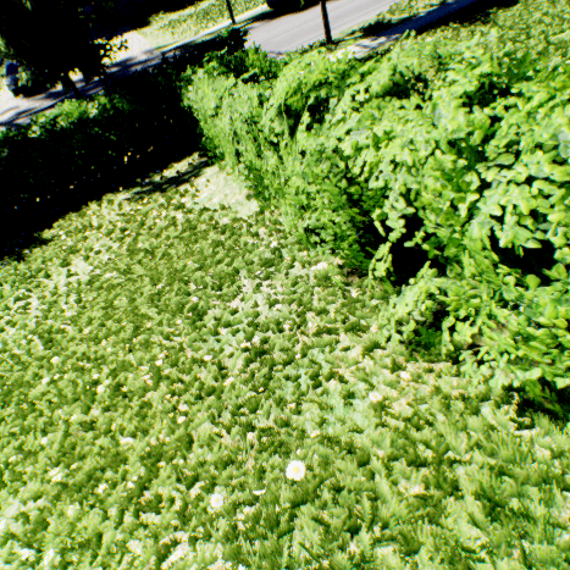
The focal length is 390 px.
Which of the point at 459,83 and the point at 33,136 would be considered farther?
the point at 33,136

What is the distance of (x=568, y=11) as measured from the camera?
777cm

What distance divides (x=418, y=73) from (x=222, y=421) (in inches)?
112

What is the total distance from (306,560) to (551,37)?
834cm

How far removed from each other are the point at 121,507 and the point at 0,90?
3260cm

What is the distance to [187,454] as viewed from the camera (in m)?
2.41

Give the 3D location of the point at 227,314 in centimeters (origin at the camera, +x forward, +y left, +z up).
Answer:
(349, 53, -26)

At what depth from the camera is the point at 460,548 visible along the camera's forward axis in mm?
1501

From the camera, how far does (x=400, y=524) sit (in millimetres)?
1601

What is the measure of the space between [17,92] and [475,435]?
28.7 metres

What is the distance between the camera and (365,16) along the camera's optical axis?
46.5 feet

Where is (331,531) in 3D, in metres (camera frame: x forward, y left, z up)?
(1.73, -0.20, -1.08)

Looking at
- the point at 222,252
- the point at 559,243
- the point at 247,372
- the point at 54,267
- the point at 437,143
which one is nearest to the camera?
the point at 559,243

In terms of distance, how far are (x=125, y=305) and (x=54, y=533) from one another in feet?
7.72

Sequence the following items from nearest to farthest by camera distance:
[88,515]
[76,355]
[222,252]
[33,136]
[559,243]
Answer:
[559,243]
[88,515]
[76,355]
[222,252]
[33,136]

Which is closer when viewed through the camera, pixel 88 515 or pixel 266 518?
pixel 266 518

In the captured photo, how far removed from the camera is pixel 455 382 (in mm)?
2443

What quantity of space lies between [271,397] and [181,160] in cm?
711

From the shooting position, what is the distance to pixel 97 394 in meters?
3.23

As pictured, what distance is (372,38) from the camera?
37.9ft

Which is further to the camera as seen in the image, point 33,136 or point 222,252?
point 33,136

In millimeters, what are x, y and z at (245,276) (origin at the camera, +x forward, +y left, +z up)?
(3964, 411, 87)

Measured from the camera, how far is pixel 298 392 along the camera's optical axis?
8.39 feet
